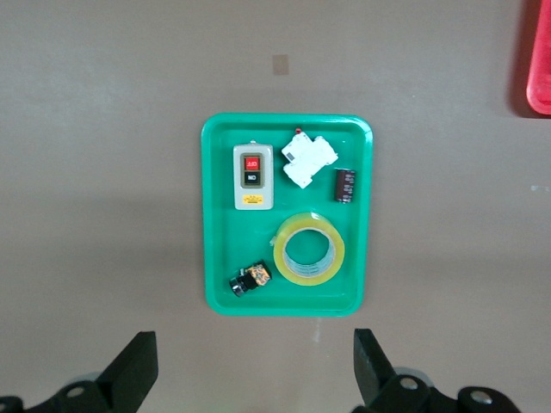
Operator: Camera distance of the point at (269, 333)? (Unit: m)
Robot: 0.602 m.
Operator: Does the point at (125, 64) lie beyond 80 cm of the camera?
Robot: No.
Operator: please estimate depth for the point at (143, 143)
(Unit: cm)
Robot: 53.7 cm.
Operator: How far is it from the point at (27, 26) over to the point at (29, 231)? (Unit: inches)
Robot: 12.8 in.
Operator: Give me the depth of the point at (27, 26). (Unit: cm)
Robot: 50.3 cm.
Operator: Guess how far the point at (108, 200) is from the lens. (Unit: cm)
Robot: 55.5 cm.
